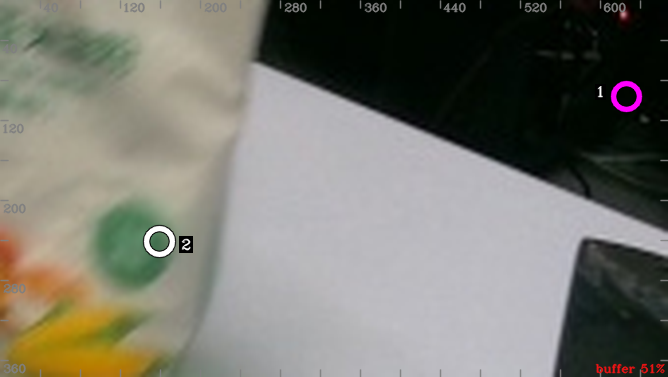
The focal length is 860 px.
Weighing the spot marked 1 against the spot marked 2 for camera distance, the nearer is the spot marked 2.
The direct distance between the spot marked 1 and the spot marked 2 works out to 83.4 in.
